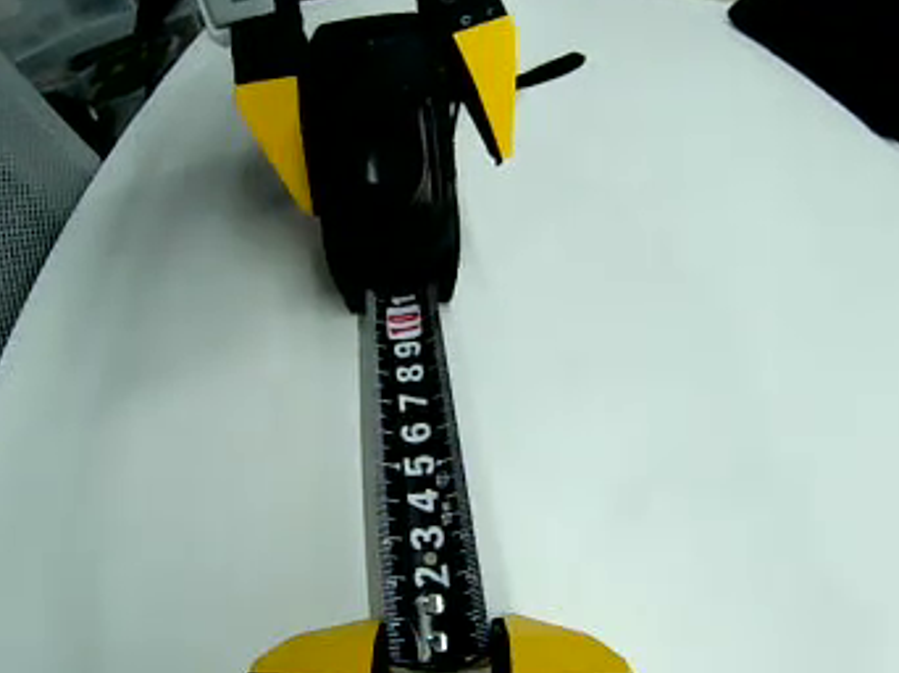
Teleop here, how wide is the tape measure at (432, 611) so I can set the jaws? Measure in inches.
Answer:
I'd estimate 0.9 inches.
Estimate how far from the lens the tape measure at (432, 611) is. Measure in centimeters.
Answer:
Looks like 11.4 centimeters.
